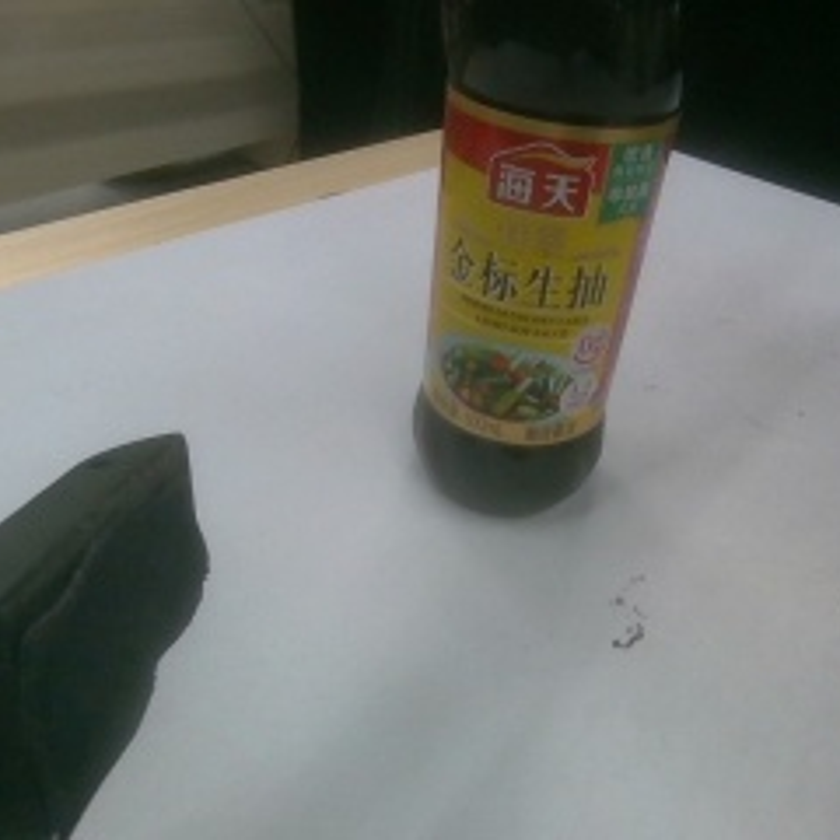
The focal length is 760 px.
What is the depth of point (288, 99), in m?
1.786
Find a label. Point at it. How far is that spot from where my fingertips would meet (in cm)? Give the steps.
Where the fingertips would meet: at (520, 471), depth ≈ 11.4 cm
Label: at (551, 183), depth ≈ 18.2 cm
Ahead = object depth - fingertip depth = 18.2 - 11.4 = 6.8 cm
Right of the fingertips ≈ 1.3 cm
Down from the fingertips ≈ -6.4 cm
Distance = √(ahead² + right² + down²) = √(6.8² + 1.3² + (-6.4)²) = 9.4 cm
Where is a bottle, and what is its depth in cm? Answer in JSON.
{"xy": [565, 64], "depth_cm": 16.6}
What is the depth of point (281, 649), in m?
0.208
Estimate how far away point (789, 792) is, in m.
0.190
